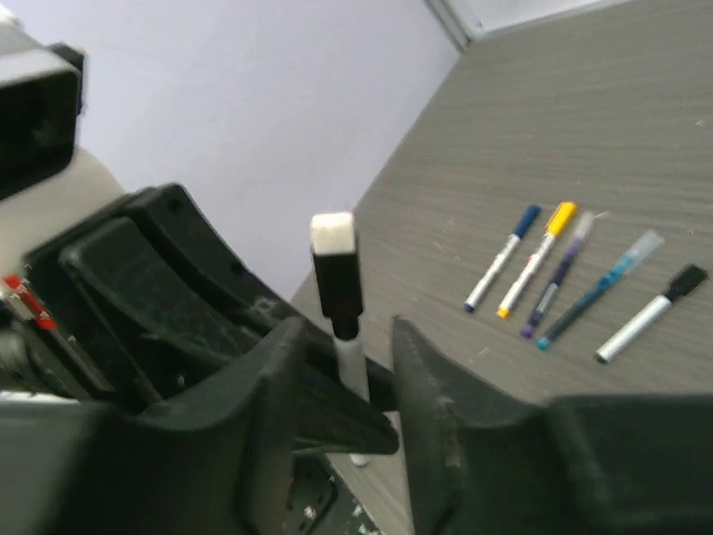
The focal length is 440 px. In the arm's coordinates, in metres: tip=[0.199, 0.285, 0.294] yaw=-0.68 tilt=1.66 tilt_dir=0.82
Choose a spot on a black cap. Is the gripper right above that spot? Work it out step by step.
Black cap: at (692, 275)
Where the gripper would land: (617, 523)
Offset right in the picture ≈ 0.124 m
Offset up in the picture ≈ 0.144 m
Picture right, in the arm's axes = (cos(yaw), sin(yaw)) = (cos(-0.68), sin(-0.68)) = (0.778, -0.629)
Picture up, in the arm's axes = (-sin(yaw), cos(yaw)) = (0.629, 0.778)
Move = offset right · picture right + offset up · picture up = 0.124 · (0.778, -0.629) + 0.144 · (0.629, 0.778) = (0.187, 0.034) m
Goal = tip + move = (0.199, 0.285) + (0.187, 0.034) = (0.386, 0.319) m
Distance to move = √(0.187² + 0.034²) = 0.190 m
Lined up (within 0.02 m)? 0.190 ≥ 0.02, so no
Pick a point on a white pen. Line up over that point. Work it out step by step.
White pen: at (565, 211)
Where the gripper would land: (617, 523)
Offset right in the picture ≈ 0.072 m, after correcting for the viewing angle (in raw pixels, the point is left of the landing spot)
Offset up in the picture ≈ 0.274 m
Picture right, in the arm's axes = (cos(yaw), sin(yaw)) = (cos(-0.68), sin(-0.68)) = (0.778, -0.629)
Picture up, in the arm's axes = (-sin(yaw), cos(yaw)) = (0.629, 0.778)
Move = offset right · picture right + offset up · picture up = 0.072 · (0.778, -0.629) + 0.274 · (0.629, 0.778) = (0.228, 0.168) m
Goal = tip + move = (0.199, 0.285) + (0.228, 0.168) = (0.427, 0.453) m
Distance to move = √(0.228² + 0.168²) = 0.283 m
Already lined up (within 0.02 m)? 0.283 ≥ 0.02, so no
